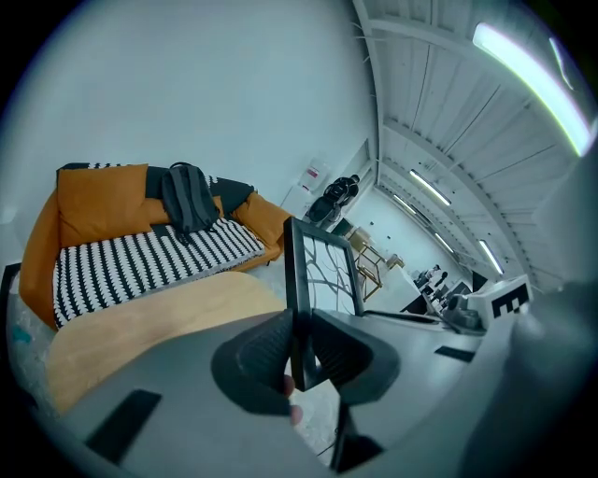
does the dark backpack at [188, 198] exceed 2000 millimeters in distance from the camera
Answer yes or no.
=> No.
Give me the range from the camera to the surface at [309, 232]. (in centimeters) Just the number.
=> 14.5
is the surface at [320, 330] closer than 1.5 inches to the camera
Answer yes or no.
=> No.
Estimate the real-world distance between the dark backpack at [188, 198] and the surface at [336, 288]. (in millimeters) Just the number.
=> 1005
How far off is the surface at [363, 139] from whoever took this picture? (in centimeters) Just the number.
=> 234.0
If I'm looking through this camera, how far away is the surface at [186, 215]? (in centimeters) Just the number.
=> 71.2
